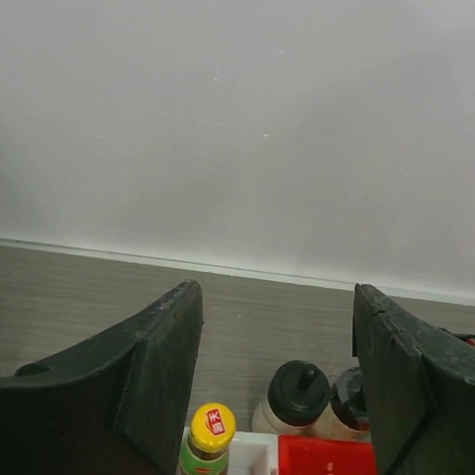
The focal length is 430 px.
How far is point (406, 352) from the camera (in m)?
0.086
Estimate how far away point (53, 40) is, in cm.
42.4
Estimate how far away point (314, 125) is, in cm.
50.7
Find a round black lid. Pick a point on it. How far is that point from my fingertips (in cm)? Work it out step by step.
Where the fingertips would meet: at (276, 291), depth ≈ 14.9 cm
Round black lid: at (300, 388), depth ≈ 43.0 cm
Ahead = object depth - fingertip depth = 43.0 - 14.9 = 28.1 cm
Right of the fingertips ≈ 1.9 cm
Down from the fingertips ≈ 13.1 cm
Distance = √(ahead² + right² + down²) = √(28.1² + 1.9² + 13.1²) = 31.1 cm
